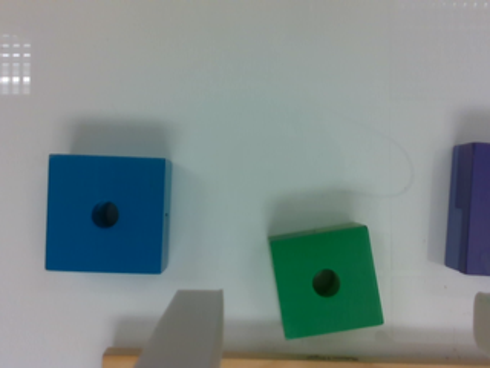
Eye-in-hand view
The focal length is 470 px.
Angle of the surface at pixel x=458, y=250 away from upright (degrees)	4
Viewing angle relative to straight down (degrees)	0
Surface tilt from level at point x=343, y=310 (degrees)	2
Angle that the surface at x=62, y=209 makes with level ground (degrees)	1
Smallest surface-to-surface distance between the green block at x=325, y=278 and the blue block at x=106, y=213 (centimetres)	6.2
